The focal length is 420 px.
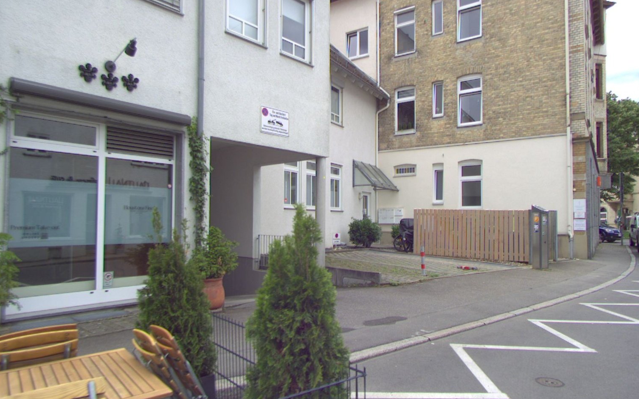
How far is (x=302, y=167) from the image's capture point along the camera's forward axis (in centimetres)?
1410

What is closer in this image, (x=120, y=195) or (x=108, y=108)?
(x=108, y=108)

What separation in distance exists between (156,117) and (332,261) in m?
6.23

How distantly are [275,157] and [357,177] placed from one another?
7.19 meters

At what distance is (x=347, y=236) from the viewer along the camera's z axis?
16670 millimetres

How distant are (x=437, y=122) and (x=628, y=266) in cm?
835

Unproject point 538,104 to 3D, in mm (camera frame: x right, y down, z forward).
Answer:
(8046, -3350, 15639)

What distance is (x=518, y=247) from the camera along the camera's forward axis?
12.6 m

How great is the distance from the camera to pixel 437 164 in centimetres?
1780

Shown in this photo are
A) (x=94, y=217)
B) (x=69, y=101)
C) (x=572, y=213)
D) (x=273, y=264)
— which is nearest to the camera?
(x=69, y=101)

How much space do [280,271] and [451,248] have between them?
20.1 ft

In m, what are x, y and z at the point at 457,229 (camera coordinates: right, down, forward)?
(4.48, 0.94, 13.69)

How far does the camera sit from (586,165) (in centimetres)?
1469

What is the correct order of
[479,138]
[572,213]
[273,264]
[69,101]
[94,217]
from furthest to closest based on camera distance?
[479,138] → [572,213] → [273,264] → [94,217] → [69,101]

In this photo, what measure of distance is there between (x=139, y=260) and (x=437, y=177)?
13413 mm

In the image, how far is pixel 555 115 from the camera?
50.1 ft

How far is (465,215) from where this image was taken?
13563 mm

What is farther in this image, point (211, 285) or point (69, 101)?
point (211, 285)

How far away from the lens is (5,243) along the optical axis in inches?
209

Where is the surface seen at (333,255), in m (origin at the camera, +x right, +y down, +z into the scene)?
(0.45, 1.66, 12.91)

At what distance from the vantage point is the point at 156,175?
24.7 feet

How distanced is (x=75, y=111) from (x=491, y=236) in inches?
456

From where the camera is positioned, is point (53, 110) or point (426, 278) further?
point (426, 278)
